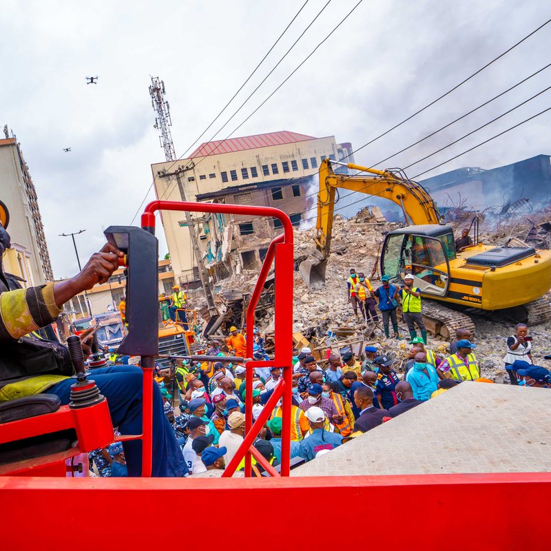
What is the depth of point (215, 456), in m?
5.113
